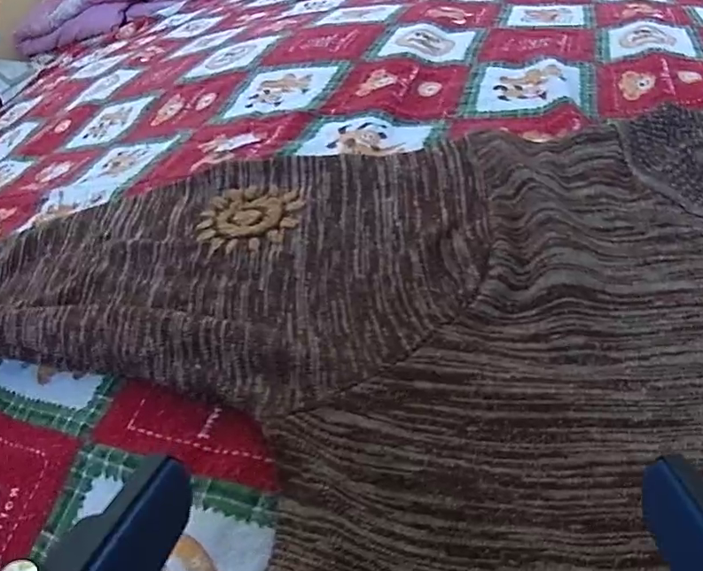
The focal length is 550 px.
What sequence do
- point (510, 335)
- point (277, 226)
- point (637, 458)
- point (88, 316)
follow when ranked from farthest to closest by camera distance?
point (277, 226), point (88, 316), point (510, 335), point (637, 458)

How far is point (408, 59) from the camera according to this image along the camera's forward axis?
402mm

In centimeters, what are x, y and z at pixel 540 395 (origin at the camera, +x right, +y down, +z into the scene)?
(5.7, 3.3, 15.5)

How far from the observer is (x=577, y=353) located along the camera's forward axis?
162 millimetres

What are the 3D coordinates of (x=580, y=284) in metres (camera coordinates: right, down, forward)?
(0.082, -0.001, 0.182)

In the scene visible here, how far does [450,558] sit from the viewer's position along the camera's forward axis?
0.414 ft

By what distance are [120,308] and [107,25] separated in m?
0.939

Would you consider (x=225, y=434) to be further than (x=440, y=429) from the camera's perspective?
Yes

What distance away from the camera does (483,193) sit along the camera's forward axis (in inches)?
9.24

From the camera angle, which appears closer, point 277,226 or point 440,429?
point 440,429

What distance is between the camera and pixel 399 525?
13.6 cm

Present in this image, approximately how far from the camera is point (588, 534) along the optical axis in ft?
0.391

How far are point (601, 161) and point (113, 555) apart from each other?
24.3cm

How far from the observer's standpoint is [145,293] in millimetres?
231

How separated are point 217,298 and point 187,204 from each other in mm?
86

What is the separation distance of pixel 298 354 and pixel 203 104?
309 mm

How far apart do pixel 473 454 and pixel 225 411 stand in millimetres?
87

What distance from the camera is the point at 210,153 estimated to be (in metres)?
0.332

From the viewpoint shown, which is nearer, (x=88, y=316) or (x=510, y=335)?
(x=510, y=335)

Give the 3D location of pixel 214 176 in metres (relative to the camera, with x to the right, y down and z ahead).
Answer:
(-0.077, -0.060, 0.290)

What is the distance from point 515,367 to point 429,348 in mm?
30

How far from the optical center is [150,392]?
19.2 cm

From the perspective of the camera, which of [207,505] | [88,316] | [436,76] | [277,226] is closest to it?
[207,505]
